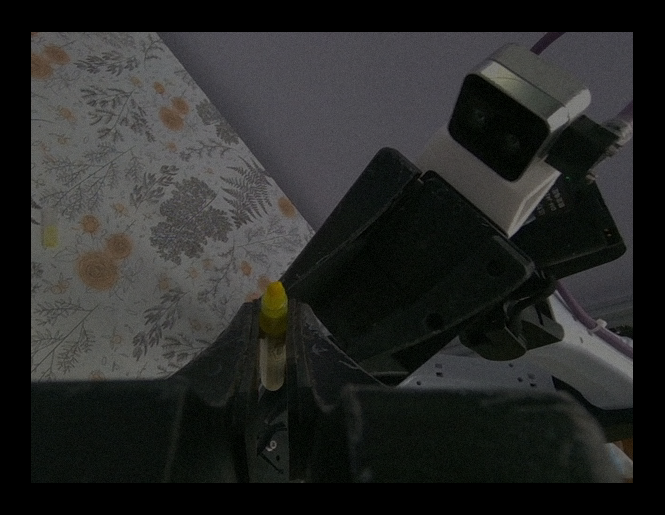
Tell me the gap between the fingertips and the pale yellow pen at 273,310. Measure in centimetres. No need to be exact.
Distance is 3 centimetres.

